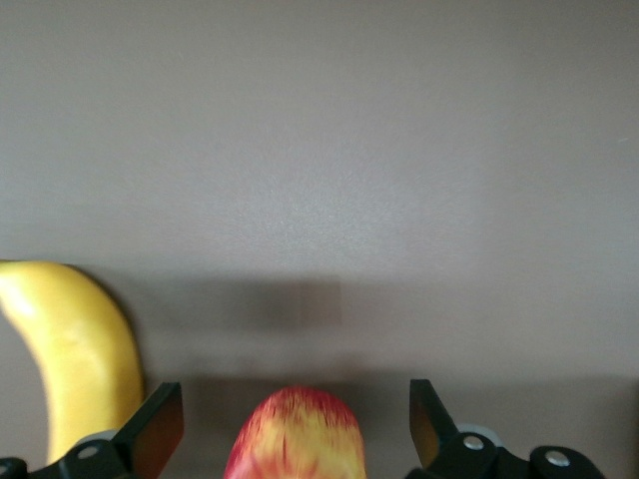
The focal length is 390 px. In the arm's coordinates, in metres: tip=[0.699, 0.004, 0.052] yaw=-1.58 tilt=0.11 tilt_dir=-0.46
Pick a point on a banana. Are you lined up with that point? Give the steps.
Banana: pixel (76, 349)
Where the gripper would land: (300, 353)
Gap right in the image ≈ -0.110 m
Gap up in the image ≈ 0.012 m
Image right, in the arm's axes = (cos(yaw), sin(yaw)) = (cos(-1.58), sin(-1.58)) = (-0.009, -1.000)
Image up, in the arm's axes = (-sin(yaw), cos(yaw)) = (1.000, -0.009)
Move = gap right × image right + gap up × image up = -0.110 × (-0.009, -1.000) + 0.012 × (1.000, -0.009) = (0.013, 0.110) m
Goal = tip + move = (0.699, 0.004) + (0.013, 0.110) = (0.712, 0.114) m
Distance to move = √(0.013² + 0.110²) = 0.111 m
Lined up (within 0.02 m)? 0.111 ≥ 0.02, so no
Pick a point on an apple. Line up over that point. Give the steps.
Apple: pixel (297, 443)
Where the gripper would land: (300, 353)
Gap right in the image ≈ -0.002 m
Gap up in the image ≈ -0.029 m
Image right, in the arm's axes = (cos(yaw), sin(yaw)) = (cos(-1.58), sin(-1.58)) = (-0.009, -1.000)
Image up, in the arm's axes = (-sin(yaw), cos(yaw)) = (1.000, -0.009)
Move = gap right × image right + gap up × image up = -0.002 × (-0.009, -1.000) + (-0.029) × (1.000, -0.009) = (-0.029, 0.002) m
Goal = tip + move = (0.699, 0.004) + (-0.029, 0.002) = (0.670, 0.006) m
Distance to move = √((-0.029)² + 0.002²) = 0.029 m
Already lined up (within 0.02 m)? 0.029 ≥ 0.02, so no
